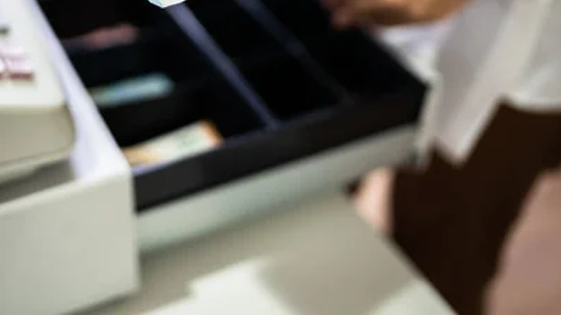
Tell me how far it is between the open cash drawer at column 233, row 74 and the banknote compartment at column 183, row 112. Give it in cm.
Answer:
It's about 6.4 centimeters.
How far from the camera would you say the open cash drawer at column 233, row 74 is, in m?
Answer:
0.773 meters, roughly.
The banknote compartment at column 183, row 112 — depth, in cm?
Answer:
It's roughly 82.0 centimeters from the lens.
